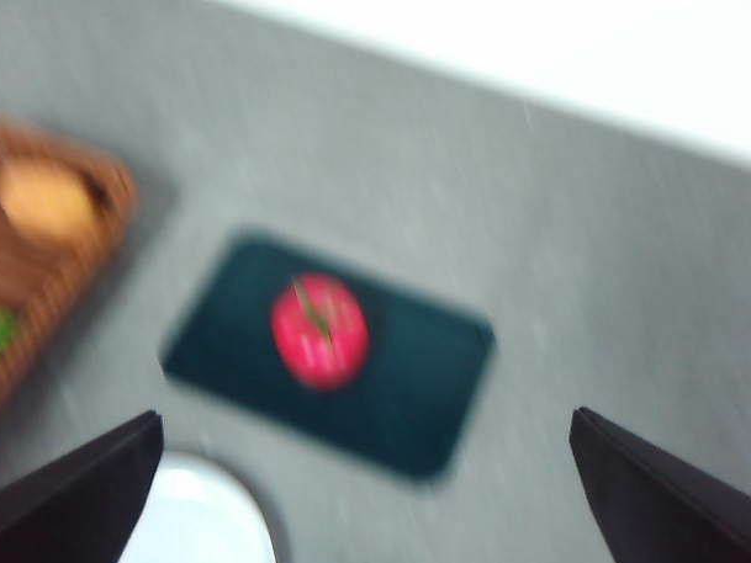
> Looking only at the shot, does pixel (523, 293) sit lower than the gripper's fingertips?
no
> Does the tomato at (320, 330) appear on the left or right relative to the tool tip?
left
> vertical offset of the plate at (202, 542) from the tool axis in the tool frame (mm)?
down: 263 mm
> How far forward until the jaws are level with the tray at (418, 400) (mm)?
310 mm
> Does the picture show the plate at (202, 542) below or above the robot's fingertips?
below
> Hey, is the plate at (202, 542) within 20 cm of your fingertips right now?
no
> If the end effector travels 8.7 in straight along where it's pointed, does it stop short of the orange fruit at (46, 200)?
yes
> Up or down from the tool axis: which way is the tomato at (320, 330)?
down
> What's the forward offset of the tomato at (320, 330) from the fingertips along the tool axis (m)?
0.288 m
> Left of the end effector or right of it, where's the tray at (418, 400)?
right
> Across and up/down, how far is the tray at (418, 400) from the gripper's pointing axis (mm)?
right: 45 mm, down: 188 mm
